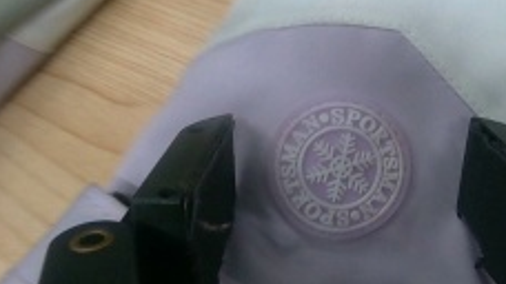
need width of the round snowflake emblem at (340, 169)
2.5 centimetres wide.
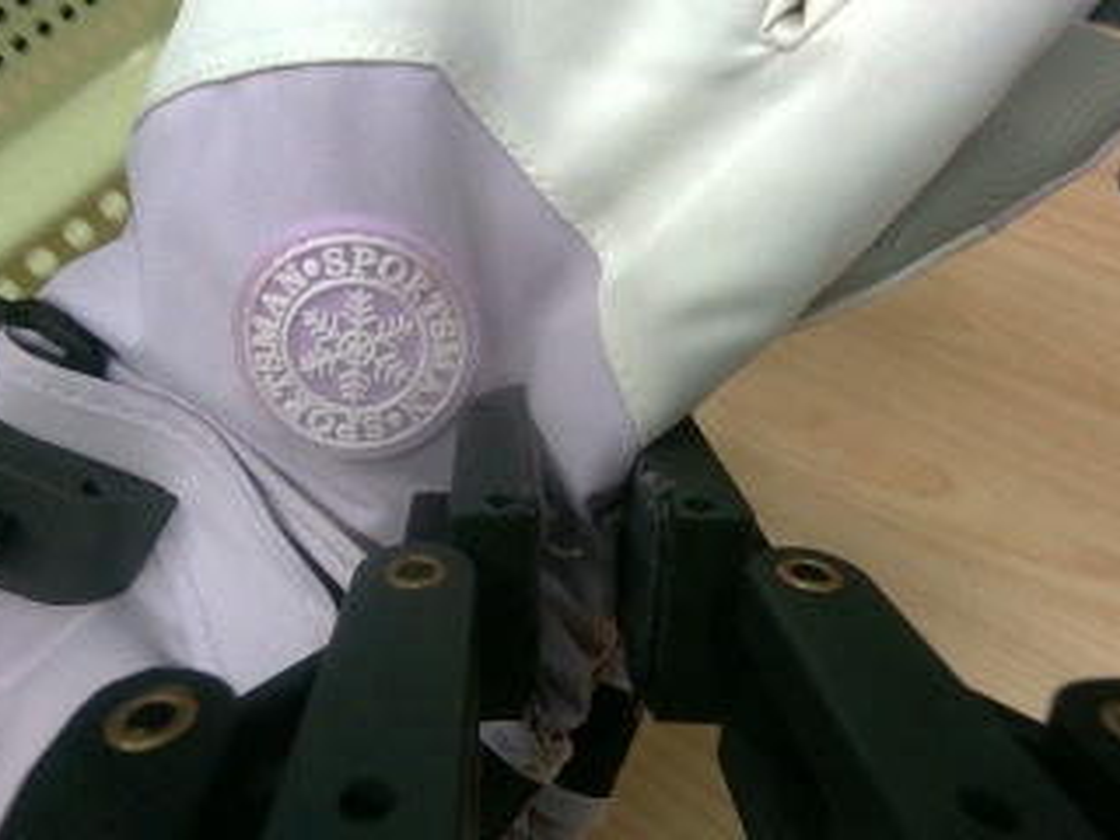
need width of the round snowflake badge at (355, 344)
2.5 centimetres wide.
